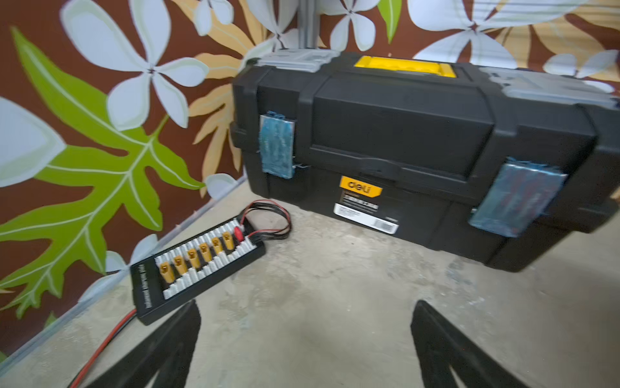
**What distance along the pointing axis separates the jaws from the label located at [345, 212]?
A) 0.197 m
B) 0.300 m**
A)

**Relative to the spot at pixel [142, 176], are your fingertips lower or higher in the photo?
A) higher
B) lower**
B)

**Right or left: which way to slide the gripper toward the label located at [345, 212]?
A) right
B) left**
A)

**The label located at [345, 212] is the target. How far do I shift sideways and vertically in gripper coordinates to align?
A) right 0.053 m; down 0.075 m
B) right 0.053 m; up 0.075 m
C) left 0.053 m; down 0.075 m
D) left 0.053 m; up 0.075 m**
A)

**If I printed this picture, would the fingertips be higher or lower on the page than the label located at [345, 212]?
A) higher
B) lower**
B)

